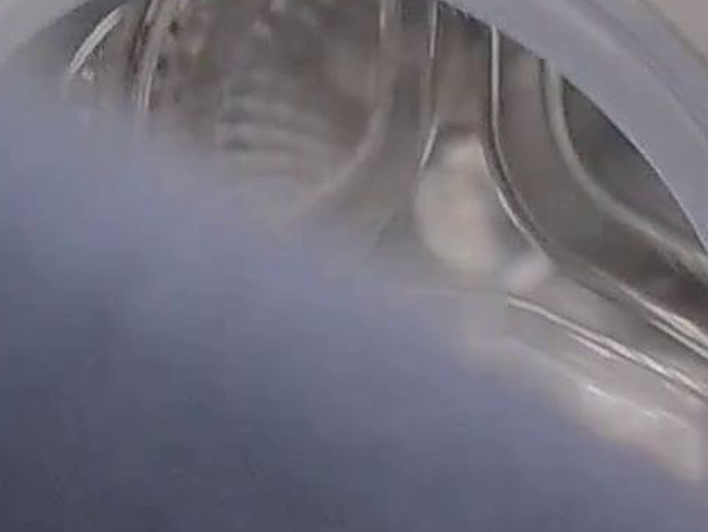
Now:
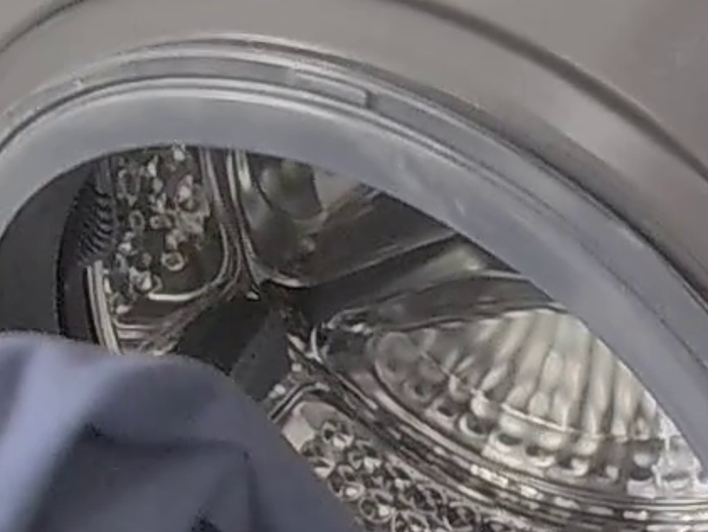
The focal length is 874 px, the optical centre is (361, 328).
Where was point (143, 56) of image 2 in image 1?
out of view
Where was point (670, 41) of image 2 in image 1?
out of view
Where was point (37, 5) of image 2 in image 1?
out of view
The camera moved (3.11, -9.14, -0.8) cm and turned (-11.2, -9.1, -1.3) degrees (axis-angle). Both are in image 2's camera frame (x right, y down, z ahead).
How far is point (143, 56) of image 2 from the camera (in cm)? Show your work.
In image 1: out of view, so can't triangulate
Depth by eye ~ 19.6 cm
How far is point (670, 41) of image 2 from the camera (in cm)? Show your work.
In image 1: out of view, so can't triangulate
Depth by eye ~ 14.2 cm
